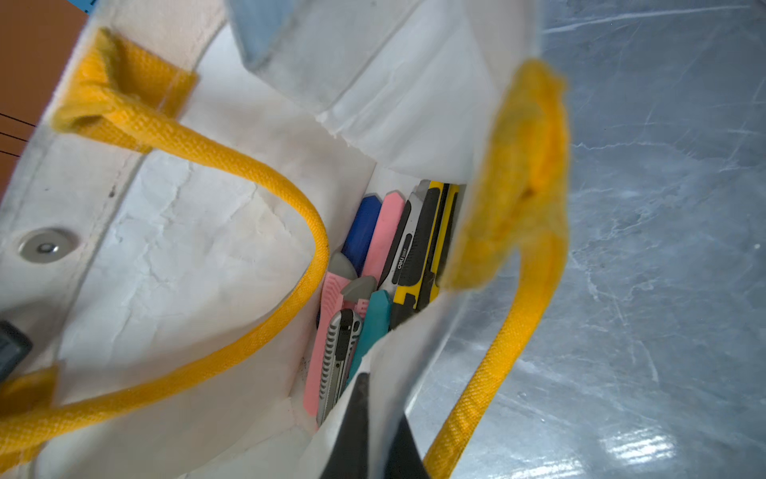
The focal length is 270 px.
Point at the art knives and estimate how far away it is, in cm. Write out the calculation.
Location: (387, 244)
Edge pixels: (370, 275), (398, 191)
Span in pixels = √((398 - 370)² + (275 - 191)²) = 89 px
Physical span ≈ 6.0 cm
Distance = focal length · physical span / span in pixels = 270 · 6.0 / 89 = 18.2 cm
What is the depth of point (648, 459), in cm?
19.0
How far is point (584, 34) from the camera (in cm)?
24.8
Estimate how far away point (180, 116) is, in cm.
9.1
